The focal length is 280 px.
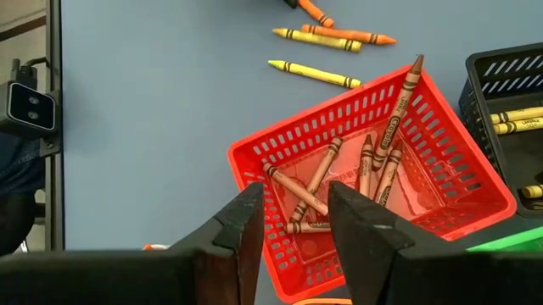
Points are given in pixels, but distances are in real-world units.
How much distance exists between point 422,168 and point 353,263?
174 mm

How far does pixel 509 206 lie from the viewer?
6.23 inches

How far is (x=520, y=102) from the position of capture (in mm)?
225

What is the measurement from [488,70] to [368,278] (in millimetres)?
206

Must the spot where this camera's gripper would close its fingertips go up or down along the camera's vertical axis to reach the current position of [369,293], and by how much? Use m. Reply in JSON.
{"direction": "down", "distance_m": 0.020}

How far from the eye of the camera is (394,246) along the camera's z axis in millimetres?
61

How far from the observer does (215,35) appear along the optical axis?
1.014ft

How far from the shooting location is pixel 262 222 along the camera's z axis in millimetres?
91

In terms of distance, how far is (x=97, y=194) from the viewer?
0.283 metres

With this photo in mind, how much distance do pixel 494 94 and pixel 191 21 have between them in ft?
1.017

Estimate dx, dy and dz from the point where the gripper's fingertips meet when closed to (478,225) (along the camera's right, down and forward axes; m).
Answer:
(0.110, 0.024, 0.050)

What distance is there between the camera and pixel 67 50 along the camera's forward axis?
350 mm

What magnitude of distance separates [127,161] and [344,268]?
0.855ft

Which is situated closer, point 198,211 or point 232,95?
point 198,211

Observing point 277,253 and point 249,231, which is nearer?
point 249,231

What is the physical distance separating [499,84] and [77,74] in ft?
1.420

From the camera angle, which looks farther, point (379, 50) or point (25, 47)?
point (25, 47)

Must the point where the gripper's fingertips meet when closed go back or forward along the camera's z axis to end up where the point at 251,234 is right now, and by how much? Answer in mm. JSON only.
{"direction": "back", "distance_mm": 35}

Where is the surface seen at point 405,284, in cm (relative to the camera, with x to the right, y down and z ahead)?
(2.8, 2.8, 5.8)

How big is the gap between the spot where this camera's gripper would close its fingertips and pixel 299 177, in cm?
13.5

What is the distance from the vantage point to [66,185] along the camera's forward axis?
29.3cm

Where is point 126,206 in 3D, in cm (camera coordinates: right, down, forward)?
(-14.1, 5.3, 27.2)

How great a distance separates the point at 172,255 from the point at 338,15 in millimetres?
305

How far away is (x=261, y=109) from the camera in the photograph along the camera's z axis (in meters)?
0.272

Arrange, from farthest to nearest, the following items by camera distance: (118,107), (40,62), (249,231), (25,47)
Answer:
(25,47)
(40,62)
(118,107)
(249,231)

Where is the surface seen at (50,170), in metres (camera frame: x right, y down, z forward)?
(-0.238, 0.020, 0.298)

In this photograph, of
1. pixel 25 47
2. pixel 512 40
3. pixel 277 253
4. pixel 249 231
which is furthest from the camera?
pixel 25 47
